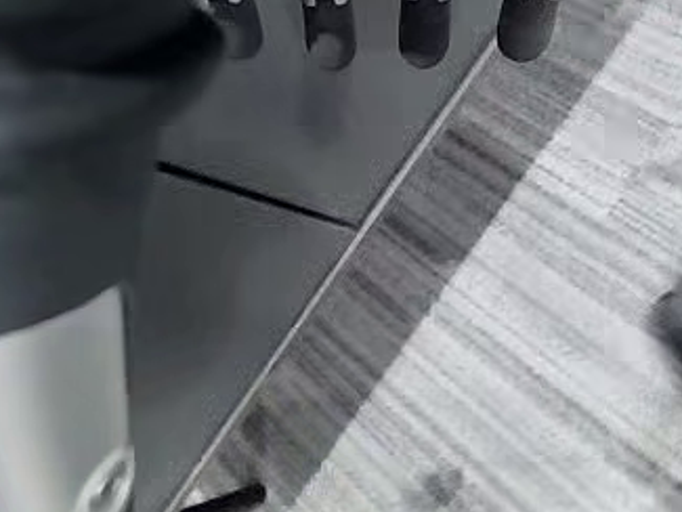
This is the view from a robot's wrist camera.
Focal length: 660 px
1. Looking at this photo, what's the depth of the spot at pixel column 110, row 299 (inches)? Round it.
That's 3 inches.
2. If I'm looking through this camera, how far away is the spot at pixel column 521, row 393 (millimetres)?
Approximately 632 millimetres.
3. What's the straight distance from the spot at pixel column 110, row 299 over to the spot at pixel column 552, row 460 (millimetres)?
Roughly 612 millimetres in a straight line.
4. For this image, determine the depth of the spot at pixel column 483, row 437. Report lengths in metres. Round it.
Estimated at 0.64 metres.
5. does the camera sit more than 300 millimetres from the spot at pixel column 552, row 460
yes
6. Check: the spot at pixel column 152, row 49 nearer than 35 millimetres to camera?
no
